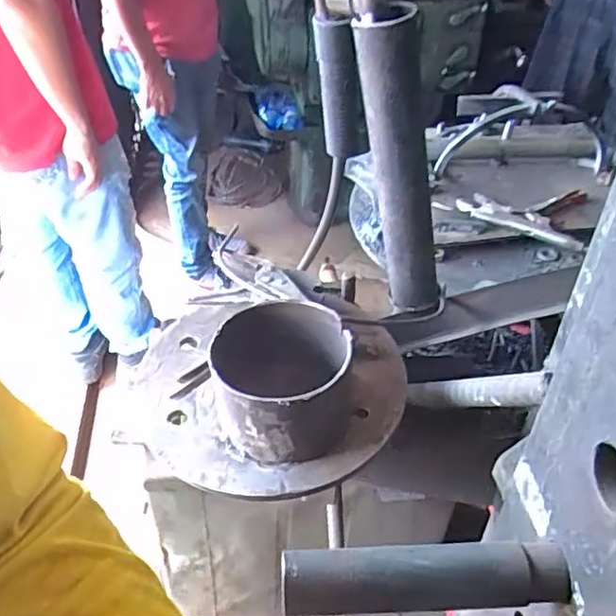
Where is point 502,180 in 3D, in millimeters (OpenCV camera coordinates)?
(277, -182, 875)

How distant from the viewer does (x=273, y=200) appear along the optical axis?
234.0cm

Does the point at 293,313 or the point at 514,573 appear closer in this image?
the point at 514,573

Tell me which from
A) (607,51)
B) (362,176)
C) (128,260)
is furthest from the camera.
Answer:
(607,51)

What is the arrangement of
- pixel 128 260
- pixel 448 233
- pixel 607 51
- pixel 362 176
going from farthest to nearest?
pixel 607 51, pixel 128 260, pixel 362 176, pixel 448 233

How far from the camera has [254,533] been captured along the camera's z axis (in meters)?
0.979

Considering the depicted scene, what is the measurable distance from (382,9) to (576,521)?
1.216 ft

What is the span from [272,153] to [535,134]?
1.601 metres

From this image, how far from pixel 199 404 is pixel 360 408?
0.141m

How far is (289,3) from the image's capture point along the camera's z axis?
5.459 ft

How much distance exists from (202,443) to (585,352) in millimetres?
313

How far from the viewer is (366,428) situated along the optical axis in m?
0.512

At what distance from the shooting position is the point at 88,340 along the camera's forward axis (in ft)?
5.243

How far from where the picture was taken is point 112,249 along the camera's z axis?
1386mm

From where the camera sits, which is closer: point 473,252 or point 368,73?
point 368,73

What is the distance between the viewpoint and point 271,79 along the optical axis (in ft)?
6.944

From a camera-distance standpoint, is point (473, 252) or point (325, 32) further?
point (473, 252)

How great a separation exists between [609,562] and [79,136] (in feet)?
3.519

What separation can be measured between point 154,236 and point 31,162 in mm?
1059

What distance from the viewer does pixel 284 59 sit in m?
1.873

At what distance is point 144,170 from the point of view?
2.690m

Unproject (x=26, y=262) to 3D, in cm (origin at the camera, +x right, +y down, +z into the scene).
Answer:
(-70.2, -11.3, 151.2)

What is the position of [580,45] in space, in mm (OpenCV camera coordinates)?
(710, -684, 1605)
